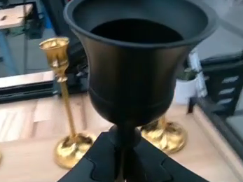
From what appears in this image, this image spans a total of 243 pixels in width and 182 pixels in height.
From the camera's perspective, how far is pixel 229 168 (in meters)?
0.287

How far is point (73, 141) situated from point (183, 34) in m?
0.260

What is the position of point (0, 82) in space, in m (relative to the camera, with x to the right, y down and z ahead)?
(-0.440, -0.032, 0.789)

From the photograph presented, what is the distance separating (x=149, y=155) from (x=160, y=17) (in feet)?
0.166

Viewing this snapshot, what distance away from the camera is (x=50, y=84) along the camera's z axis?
74.8cm

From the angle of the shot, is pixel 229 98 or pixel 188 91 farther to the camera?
pixel 229 98

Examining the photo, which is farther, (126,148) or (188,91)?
(188,91)

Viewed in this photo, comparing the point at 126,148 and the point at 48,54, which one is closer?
the point at 126,148

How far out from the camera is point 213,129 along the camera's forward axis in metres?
0.332

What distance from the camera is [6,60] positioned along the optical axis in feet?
7.442

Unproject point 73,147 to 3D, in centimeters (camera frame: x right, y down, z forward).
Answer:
(-6.7, 7.8, 30.5)

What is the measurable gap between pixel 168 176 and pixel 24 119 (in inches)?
24.67

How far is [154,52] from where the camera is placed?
62 millimetres

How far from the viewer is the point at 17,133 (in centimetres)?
56.6

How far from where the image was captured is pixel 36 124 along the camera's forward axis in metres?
0.599

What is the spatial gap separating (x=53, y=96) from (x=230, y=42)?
9.626ft

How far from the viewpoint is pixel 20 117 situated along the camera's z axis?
2.042 feet

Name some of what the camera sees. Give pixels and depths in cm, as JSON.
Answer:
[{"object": "cup", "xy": [117, 138], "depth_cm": 8.6}]
